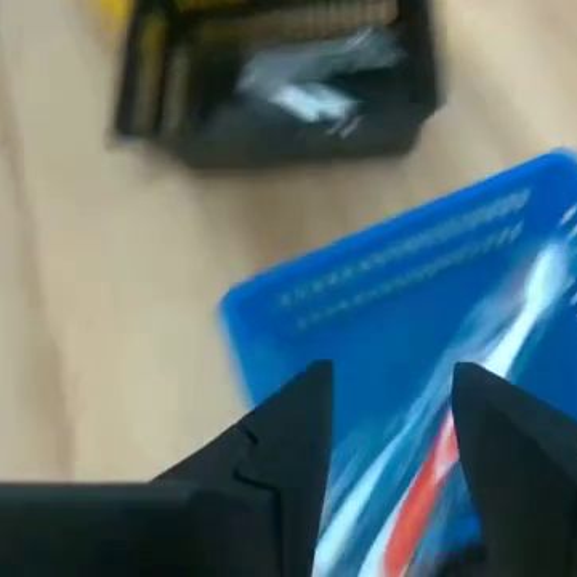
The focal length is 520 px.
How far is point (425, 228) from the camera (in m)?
0.209
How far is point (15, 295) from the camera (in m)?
0.278
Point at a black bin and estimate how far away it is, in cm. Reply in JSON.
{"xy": [185, 111], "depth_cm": 29.5}
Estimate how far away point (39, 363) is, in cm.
26.3
